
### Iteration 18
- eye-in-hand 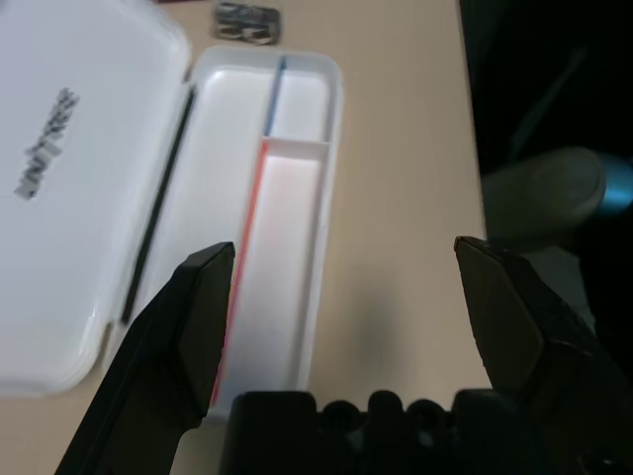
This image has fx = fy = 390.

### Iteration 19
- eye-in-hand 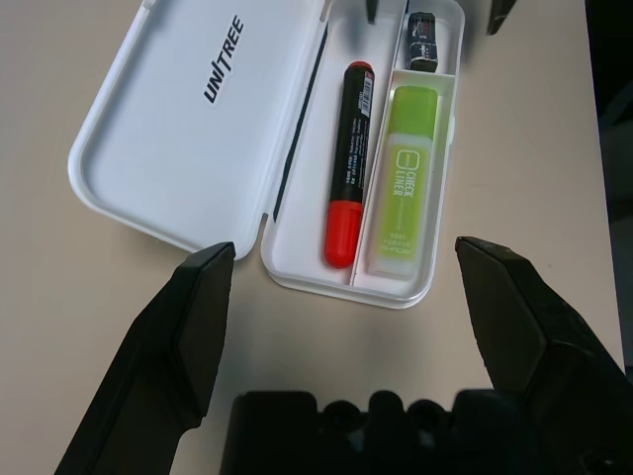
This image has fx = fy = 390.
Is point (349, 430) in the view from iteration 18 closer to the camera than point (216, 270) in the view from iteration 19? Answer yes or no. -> yes
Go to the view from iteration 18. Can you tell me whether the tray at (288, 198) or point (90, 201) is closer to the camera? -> point (90, 201)
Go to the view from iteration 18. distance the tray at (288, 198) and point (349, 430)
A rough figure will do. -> 16 cm
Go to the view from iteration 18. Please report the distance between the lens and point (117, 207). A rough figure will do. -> 19 cm
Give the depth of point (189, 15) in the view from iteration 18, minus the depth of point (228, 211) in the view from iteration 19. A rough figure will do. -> 7 cm
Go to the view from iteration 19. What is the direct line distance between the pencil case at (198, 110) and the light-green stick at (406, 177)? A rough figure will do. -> 11 cm
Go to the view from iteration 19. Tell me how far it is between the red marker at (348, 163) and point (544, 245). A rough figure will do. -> 11 cm
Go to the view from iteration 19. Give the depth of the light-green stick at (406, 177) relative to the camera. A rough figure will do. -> 21 cm
